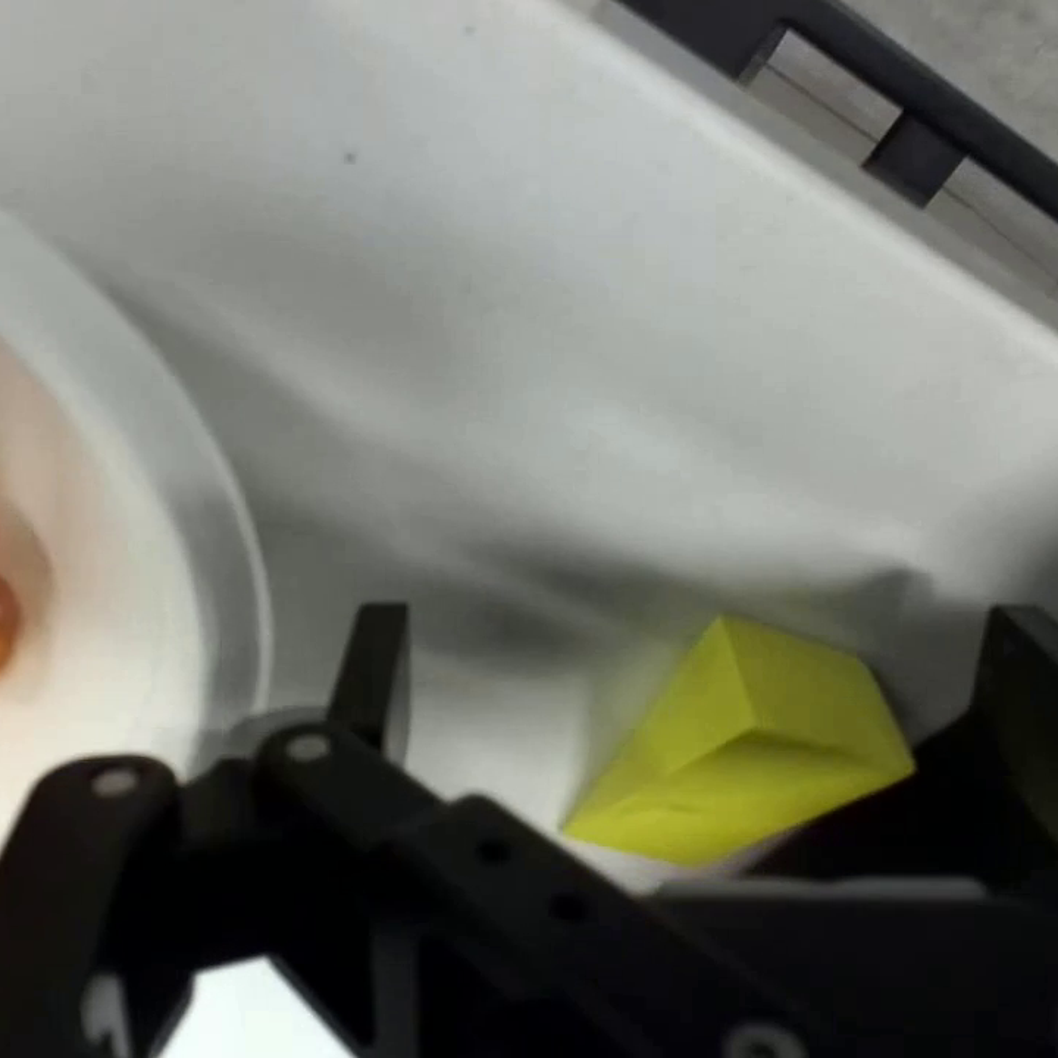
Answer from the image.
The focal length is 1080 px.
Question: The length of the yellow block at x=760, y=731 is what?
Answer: 55 millimetres.

